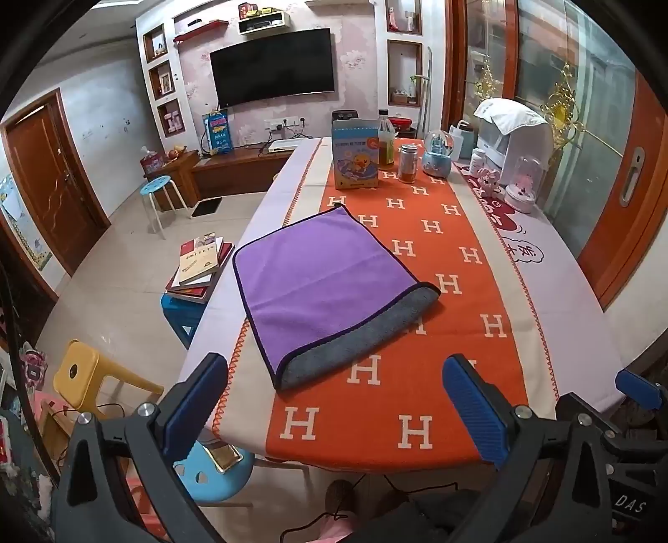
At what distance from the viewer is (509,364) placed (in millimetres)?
322

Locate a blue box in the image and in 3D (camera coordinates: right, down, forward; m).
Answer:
(355, 155), at (0.061, -0.332, 0.609)

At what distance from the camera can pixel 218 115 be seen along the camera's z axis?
1.943 m

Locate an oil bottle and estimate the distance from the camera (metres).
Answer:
(387,137), 0.683 metres

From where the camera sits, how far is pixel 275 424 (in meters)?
0.298

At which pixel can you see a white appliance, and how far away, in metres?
[513,137], 0.549 metres

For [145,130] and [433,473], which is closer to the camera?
[433,473]

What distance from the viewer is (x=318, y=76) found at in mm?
1666

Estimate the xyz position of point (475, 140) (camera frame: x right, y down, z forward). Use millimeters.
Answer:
(587, -582, 817)

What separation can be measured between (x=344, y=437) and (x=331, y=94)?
7.979ft

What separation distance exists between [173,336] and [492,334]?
152.0 cm

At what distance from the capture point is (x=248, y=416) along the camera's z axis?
1.003ft

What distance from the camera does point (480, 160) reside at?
2.257 feet

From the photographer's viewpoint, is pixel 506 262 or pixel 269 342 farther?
pixel 506 262

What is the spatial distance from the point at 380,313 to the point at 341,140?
0.448 metres

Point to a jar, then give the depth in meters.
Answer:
(407,162), 0.654 meters

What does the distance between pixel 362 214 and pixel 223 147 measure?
2286 millimetres

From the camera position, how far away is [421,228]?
552 mm

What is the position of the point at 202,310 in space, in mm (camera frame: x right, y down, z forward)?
(-438, 94, 784)

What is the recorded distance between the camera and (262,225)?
594 mm

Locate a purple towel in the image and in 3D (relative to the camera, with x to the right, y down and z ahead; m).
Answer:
(316, 280), at (-0.028, -0.005, 0.459)

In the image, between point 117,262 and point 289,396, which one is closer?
point 289,396

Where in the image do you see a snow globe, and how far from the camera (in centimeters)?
[436, 153], 68.9 centimeters
